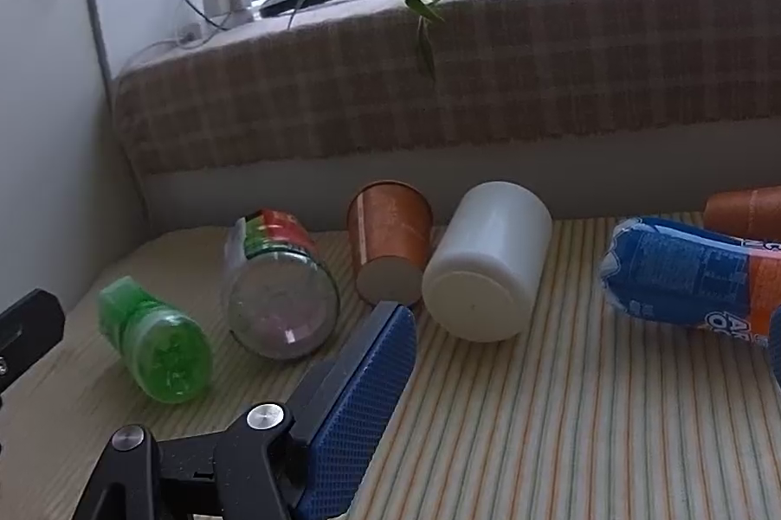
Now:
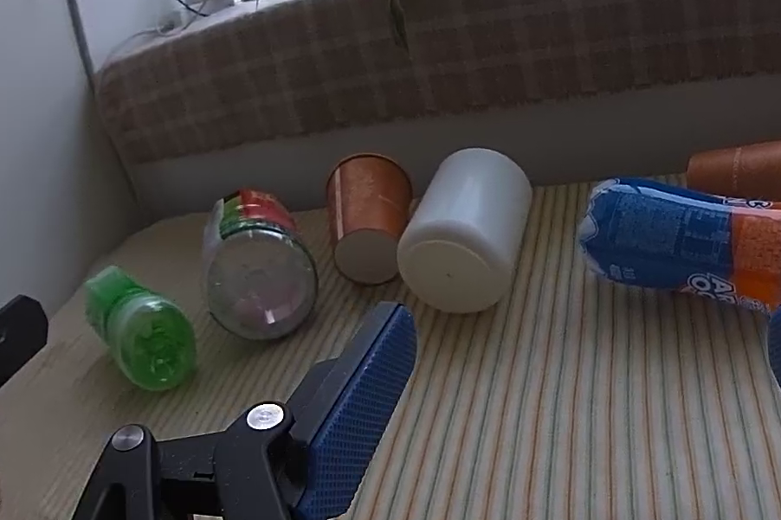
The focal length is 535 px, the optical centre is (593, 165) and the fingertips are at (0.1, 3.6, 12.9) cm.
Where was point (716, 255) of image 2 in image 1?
[733, 295]
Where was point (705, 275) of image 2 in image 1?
[722, 313]
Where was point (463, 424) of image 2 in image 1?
[484, 451]
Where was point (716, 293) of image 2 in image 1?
[732, 331]
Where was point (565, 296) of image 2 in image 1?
[585, 331]
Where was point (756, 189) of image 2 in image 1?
[771, 232]
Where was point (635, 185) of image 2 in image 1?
[653, 224]
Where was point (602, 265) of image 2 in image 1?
[622, 300]
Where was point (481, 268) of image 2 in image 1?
[505, 300]
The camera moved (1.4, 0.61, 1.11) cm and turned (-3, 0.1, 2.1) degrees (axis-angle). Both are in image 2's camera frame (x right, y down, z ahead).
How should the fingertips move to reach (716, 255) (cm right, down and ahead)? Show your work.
Match in image 1: (733, 295)
Lens distortion: too large to triangulate
Estimated depth: about 27.0 cm
Right of the camera: about 6.4 cm
Down from the camera: about 4.7 cm
Offset = (right, down, depth) - fingertips = (6.4, 4.7, 27.0) - (0.1, 3.6, 12.9) = (6.3, 1.1, 14.1) cm
Is that point where the fingertips would close? no
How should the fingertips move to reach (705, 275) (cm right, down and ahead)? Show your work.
Match in image 1: (722, 313)
Lens distortion: too large to triangulate
Estimated depth: about 27.5 cm
Right of the camera: about 5.9 cm
Down from the camera: about 5.8 cm
Offset = (right, down, depth) - fingertips = (5.9, 5.8, 27.5) - (0.1, 3.6, 12.9) = (5.8, 2.2, 14.6) cm
Is that point where the fingertips would close? no
